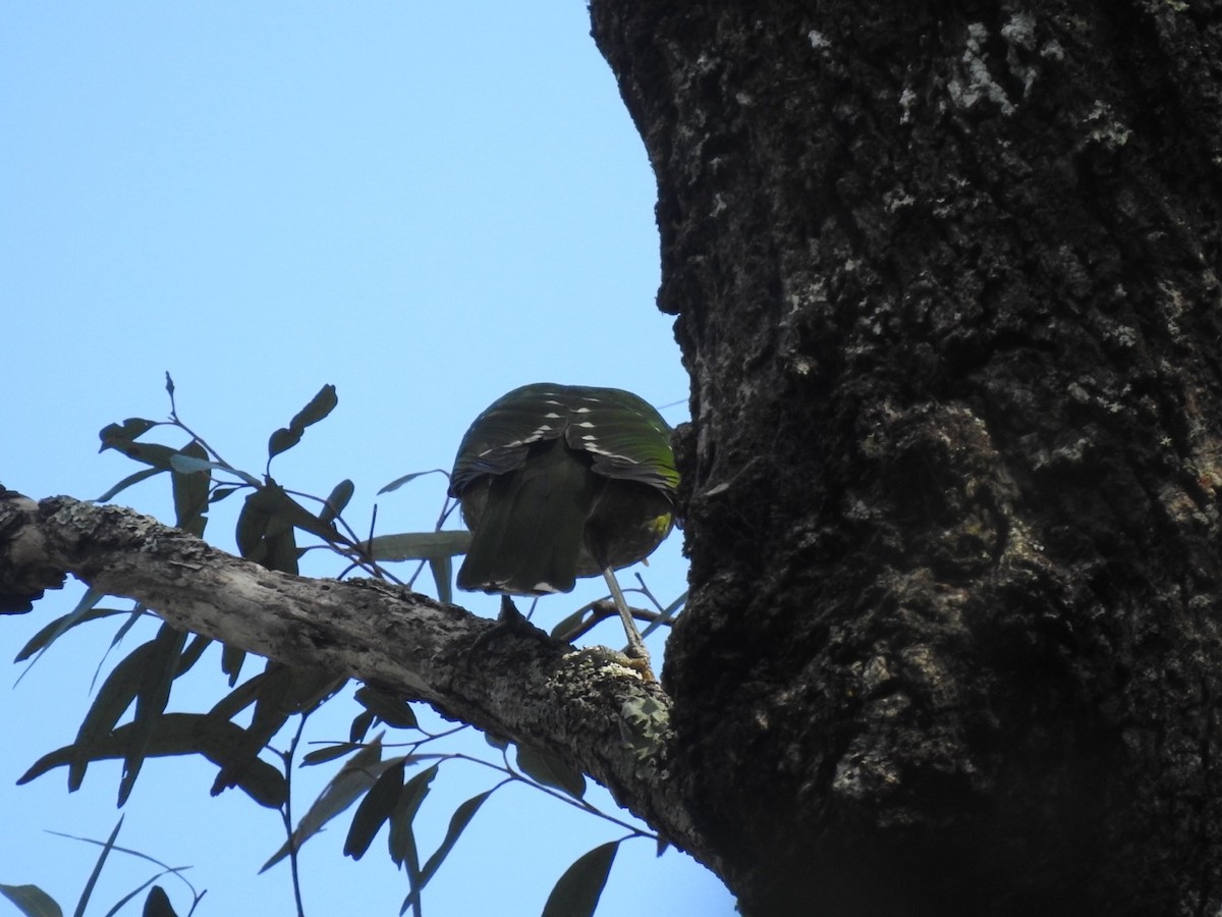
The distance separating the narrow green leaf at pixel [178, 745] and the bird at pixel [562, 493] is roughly 0.26 m.
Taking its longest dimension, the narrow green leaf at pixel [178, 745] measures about 0.14 m.
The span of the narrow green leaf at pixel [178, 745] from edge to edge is 0.02 m.
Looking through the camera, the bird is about 1.08 m away.
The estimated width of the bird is 0.16 m.
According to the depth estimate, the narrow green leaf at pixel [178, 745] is 1.01 m from the camera.
